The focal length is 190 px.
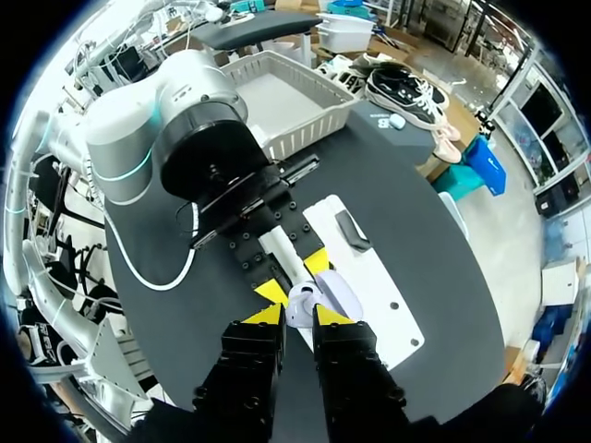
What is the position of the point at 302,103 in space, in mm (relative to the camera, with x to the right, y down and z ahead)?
(6, -294, 378)

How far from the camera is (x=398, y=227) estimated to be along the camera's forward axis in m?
0.30

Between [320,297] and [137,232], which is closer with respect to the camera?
[320,297]

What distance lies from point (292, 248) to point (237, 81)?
482 millimetres

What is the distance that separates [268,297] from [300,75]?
0.46 metres

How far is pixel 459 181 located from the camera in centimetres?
77.1

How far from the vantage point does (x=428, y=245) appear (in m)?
0.28

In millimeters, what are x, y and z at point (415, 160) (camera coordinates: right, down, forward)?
(397, -247, 553)

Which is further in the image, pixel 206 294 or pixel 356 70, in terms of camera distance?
pixel 356 70

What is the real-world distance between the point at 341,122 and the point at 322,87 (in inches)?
3.64

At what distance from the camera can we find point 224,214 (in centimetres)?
14.8

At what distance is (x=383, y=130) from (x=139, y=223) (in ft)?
2.30

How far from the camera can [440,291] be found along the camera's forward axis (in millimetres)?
263

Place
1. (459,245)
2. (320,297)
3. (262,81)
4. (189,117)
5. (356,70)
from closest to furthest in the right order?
1. (189,117)
2. (320,297)
3. (459,245)
4. (262,81)
5. (356,70)

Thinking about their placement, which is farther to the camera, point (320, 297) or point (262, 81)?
point (262, 81)

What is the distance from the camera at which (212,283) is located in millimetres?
291

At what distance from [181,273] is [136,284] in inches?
5.75

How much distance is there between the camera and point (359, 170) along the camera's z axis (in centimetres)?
32.6

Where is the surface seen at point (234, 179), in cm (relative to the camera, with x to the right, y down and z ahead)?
(-5.1, -4.0, 14.1)

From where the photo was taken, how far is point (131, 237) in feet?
1.07

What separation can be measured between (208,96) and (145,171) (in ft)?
0.53

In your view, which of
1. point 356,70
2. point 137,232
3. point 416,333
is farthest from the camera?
point 356,70

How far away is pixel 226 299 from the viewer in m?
0.28
